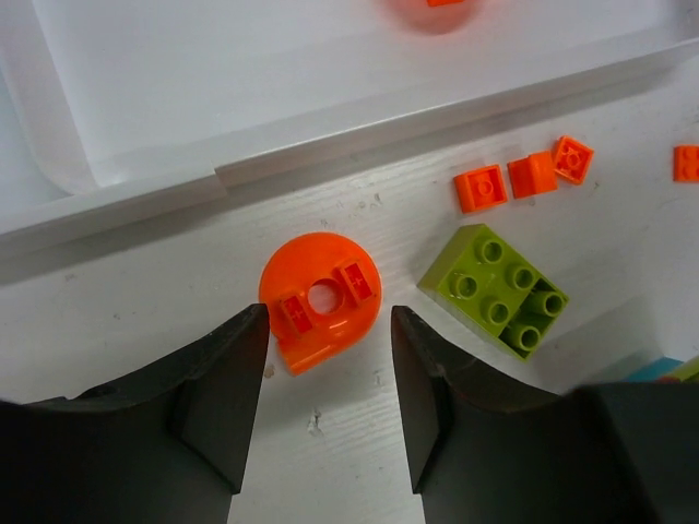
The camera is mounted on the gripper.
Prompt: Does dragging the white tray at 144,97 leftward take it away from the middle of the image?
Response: yes

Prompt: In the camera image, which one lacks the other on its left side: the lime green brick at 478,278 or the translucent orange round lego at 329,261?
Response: the translucent orange round lego

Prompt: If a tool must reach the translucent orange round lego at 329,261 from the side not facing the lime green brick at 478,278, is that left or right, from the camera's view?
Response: left

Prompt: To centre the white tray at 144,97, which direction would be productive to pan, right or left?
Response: left

